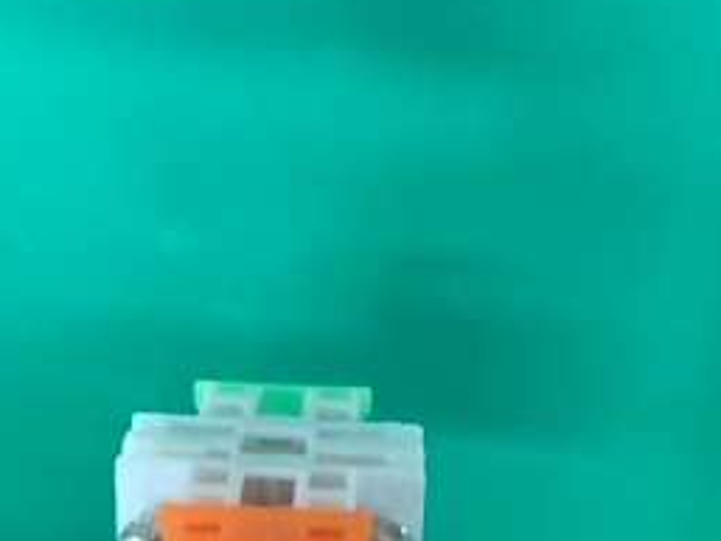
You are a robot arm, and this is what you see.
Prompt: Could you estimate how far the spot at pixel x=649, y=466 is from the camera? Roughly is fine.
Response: 10 in

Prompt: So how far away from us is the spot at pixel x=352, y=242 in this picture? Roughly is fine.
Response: 9 in

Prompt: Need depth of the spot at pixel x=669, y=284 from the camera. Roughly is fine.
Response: 9 in

